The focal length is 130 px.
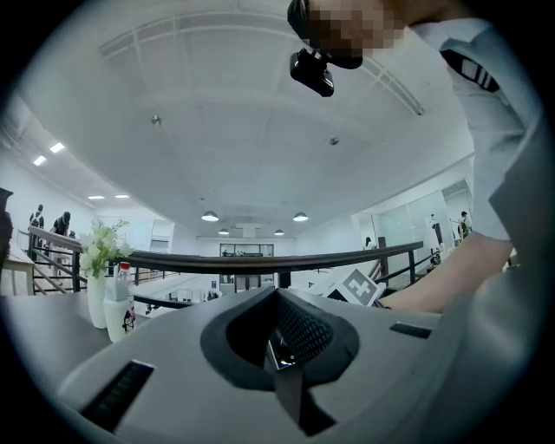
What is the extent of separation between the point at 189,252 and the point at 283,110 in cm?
663.6

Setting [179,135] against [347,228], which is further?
[347,228]

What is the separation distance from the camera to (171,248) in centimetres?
423.6

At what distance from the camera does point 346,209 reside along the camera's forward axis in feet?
12.61

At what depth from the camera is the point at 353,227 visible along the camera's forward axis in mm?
4128

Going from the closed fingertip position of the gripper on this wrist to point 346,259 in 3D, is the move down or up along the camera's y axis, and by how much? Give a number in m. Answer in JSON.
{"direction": "down", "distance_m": 0.174}

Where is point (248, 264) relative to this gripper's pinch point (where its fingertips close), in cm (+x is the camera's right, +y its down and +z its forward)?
(-13.9, 14.1, 46.2)

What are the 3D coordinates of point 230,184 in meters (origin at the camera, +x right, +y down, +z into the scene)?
(-1.622, -1.289, 4.291)

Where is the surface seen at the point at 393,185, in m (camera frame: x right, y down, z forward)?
(2.658, -0.835, 2.364)

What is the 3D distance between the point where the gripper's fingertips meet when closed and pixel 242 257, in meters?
0.52

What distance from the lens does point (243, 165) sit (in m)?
3.53

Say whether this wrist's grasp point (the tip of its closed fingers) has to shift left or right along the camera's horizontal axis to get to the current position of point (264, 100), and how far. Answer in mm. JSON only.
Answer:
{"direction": "left", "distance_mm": 229}

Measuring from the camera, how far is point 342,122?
87.85 inches

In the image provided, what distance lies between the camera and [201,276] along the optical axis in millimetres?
6537

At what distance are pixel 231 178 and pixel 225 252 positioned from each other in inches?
173.29

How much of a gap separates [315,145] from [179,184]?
4.22m

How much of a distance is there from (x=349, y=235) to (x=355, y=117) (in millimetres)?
3573

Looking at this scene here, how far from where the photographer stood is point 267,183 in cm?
438.4

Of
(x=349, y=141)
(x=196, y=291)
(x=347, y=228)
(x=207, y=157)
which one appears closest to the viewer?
(x=349, y=141)

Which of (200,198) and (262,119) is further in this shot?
(200,198)

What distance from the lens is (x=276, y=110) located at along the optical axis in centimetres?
208.2

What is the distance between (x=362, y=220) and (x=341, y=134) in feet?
11.82

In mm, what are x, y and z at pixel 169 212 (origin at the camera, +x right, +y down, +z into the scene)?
(-3484, -279, 3539)

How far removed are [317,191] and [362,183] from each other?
188.5 centimetres

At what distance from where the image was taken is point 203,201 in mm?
5080

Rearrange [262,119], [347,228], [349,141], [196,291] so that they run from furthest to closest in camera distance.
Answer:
1. [196,291]
2. [347,228]
3. [349,141]
4. [262,119]

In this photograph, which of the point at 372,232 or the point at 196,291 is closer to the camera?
the point at 372,232
